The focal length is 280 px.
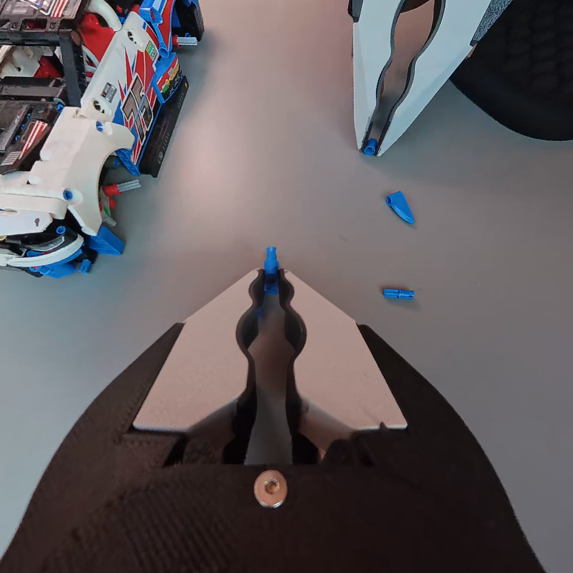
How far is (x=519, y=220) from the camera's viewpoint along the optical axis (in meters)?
0.178

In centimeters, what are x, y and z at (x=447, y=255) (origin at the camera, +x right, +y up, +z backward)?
(9.5, 1.8, -17.1)

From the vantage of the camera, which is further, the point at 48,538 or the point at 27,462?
the point at 27,462

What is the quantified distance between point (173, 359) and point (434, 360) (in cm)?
13.2

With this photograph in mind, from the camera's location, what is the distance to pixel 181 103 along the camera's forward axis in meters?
0.226

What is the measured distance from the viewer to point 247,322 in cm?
9.9

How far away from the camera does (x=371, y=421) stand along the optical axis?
0.066 metres

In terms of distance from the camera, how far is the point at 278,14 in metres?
0.266

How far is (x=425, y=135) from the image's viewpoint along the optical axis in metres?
0.206

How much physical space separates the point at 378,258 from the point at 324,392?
0.388 feet

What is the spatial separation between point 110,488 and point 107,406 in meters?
0.020

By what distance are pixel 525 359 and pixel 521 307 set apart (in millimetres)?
29

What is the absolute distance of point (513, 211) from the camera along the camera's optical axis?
181 mm

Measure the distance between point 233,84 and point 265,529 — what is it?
0.284 m

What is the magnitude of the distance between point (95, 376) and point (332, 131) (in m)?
0.225

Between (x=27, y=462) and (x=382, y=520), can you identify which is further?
(x=27, y=462)

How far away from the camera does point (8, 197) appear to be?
0.456 feet

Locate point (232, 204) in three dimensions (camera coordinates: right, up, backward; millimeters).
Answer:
(-38, 55, -190)

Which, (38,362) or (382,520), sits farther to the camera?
(38,362)

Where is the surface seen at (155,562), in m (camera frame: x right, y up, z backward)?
(-0.020, -0.042, -0.039)

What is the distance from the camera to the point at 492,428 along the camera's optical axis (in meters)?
0.136
